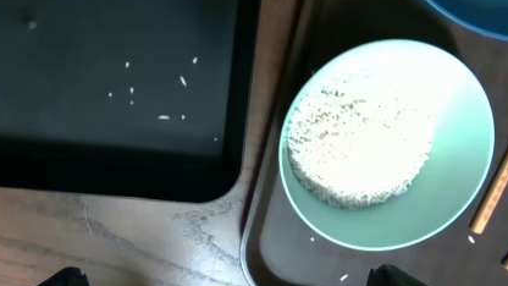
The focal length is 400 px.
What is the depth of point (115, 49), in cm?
24.3
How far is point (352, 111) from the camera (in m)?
0.247
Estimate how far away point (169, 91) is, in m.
0.251
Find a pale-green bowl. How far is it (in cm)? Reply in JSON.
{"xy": [386, 226], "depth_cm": 24.7}
